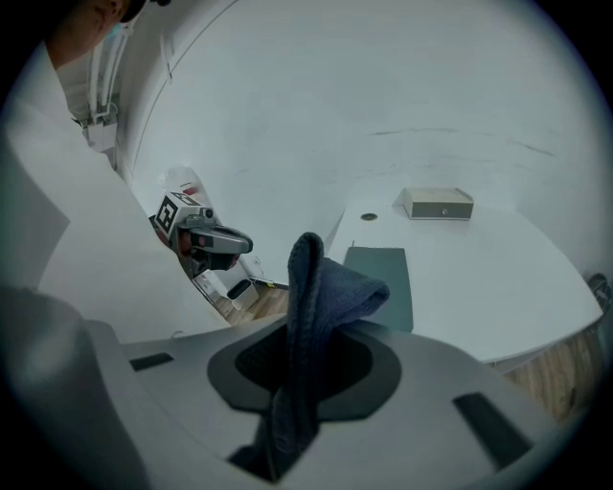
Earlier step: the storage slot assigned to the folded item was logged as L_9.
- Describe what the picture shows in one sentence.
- A gripper holds a dark blue cloth near a white table with a flat grey-green mat and a small drawer box on it, while another gripper device with a black-and-white marker is seen to the left.
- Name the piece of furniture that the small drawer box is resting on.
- The white table
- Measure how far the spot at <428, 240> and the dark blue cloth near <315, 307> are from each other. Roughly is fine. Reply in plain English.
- The real-world distance between the spot at <428, 240> and the dark blue cloth near <315, 307> is approximately 0.42 m.
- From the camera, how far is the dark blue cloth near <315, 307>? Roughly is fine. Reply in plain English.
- The dark blue cloth near <315, 307> is at a depth of 0.08 m.
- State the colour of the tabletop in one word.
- White
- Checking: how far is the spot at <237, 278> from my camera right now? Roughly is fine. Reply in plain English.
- The distance between the lens and the spot at <237, 278> is 1.22 m.
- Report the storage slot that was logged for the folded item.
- The storage slot logged for the folded item was L_9.
